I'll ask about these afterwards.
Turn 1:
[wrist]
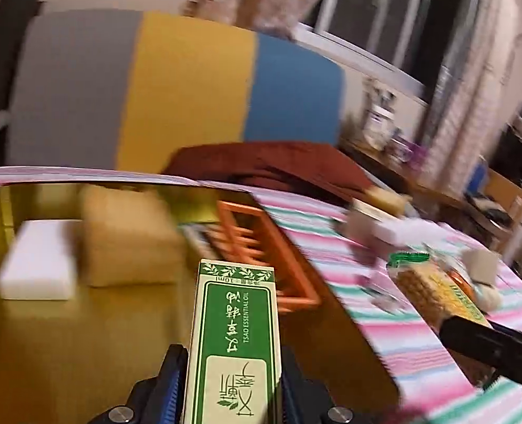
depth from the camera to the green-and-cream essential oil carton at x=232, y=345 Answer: 10.3 cm
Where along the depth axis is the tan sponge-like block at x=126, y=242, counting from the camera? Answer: 21.4 cm
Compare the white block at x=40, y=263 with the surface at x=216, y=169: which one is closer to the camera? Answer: the white block at x=40, y=263
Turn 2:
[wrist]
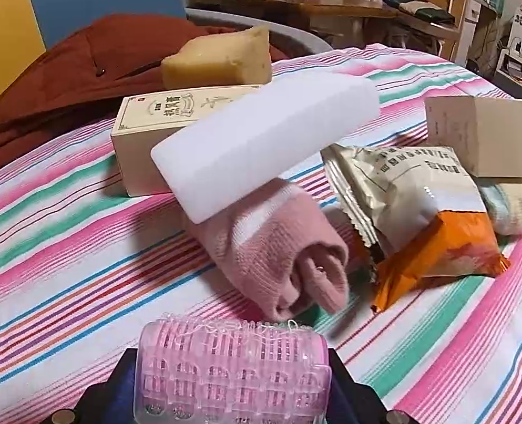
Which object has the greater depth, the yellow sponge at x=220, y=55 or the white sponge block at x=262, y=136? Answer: the yellow sponge
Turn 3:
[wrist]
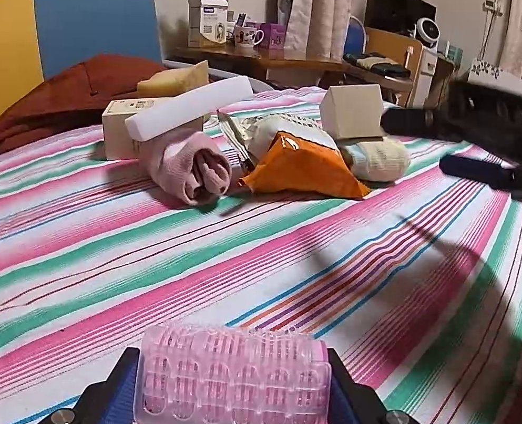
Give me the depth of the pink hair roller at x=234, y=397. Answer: 8.4 cm
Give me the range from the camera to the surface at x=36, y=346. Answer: 11.3 cm
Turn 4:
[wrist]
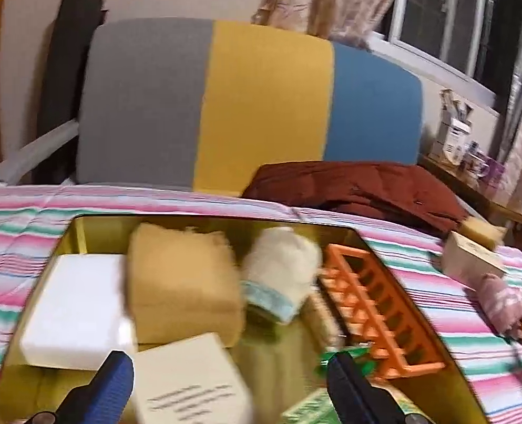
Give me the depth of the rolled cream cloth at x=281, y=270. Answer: 23.3 cm
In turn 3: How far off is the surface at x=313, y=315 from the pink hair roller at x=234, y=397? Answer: 7.9 cm
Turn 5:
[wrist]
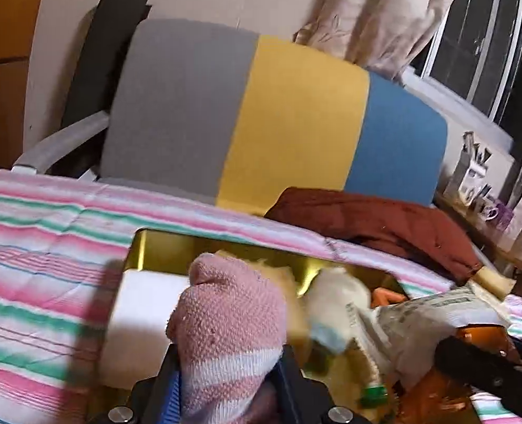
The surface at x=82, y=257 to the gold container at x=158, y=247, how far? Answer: 8.5 cm
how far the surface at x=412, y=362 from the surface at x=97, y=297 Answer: 23.7 cm
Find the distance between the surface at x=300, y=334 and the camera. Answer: 20.1 cm
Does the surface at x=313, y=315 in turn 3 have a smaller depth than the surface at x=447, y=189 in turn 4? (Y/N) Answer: Y
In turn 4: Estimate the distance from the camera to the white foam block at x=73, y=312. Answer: 16.2 cm
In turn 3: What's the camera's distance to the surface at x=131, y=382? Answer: 8.4 cm
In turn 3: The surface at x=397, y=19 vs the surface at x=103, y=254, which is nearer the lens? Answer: the surface at x=103, y=254
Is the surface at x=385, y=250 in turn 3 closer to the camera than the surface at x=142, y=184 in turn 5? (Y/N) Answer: Y
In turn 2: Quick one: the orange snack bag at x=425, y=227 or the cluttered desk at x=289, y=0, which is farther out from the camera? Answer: the cluttered desk
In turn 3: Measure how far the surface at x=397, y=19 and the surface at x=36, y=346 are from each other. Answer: 260.1 cm
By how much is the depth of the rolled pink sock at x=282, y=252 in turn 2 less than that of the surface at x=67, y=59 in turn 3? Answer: 57.6 cm
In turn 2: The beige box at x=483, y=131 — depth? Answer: 15.7 cm
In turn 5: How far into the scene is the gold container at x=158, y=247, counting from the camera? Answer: 26.3 cm
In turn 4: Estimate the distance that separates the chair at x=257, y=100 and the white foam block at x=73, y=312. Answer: 83.9 cm
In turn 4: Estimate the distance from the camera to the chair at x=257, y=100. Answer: 90.0 cm
